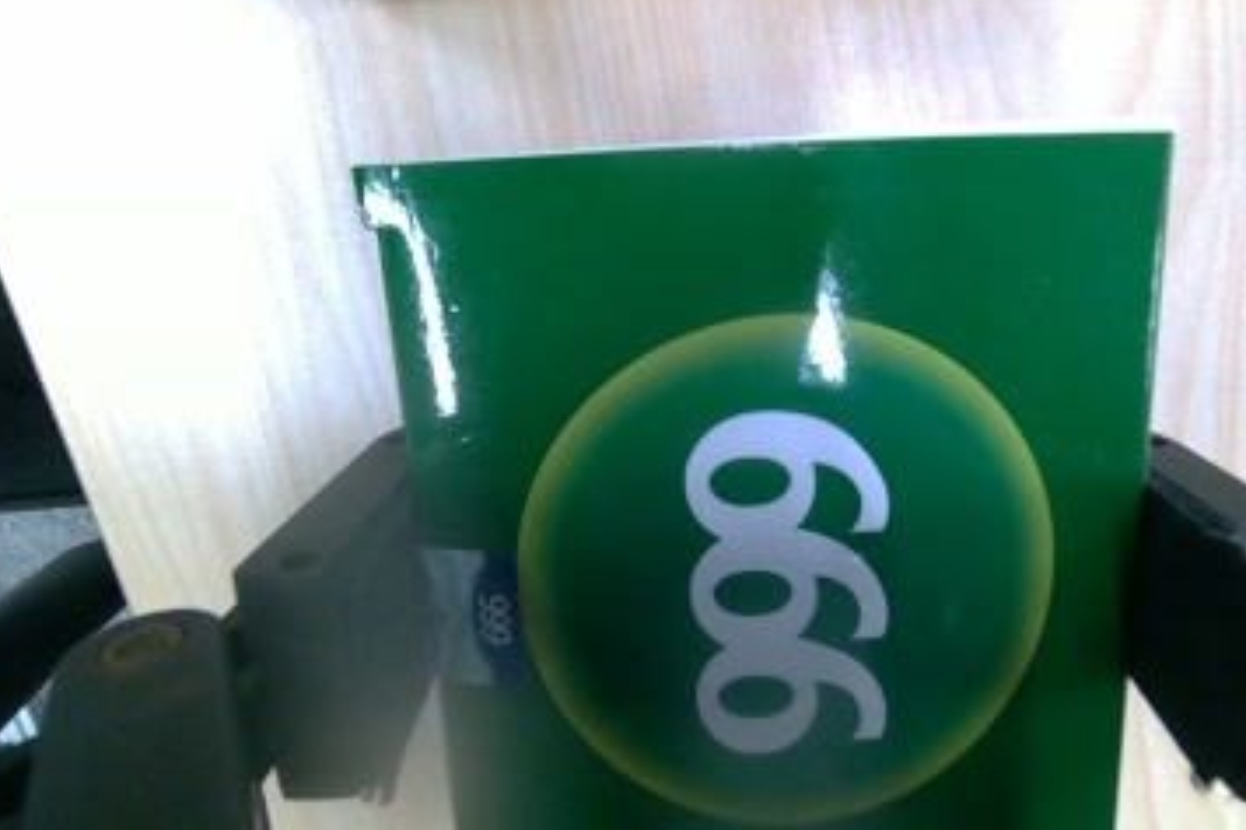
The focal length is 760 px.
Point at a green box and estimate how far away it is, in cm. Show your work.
Position in the image: (775, 358)
Opposite edges: (416, 484), (1141, 479)
Size in pixels = sqrt((1141 - 416)**2 + (484 - 479)**2) = 725 px
Physical size ~ 7.4 cm
Depth = focal length * physical size / size in pixels = 760 * 7.4 / 725 = 7.8 cm
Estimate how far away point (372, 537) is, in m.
0.072
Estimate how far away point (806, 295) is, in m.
0.072
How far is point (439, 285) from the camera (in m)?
0.074
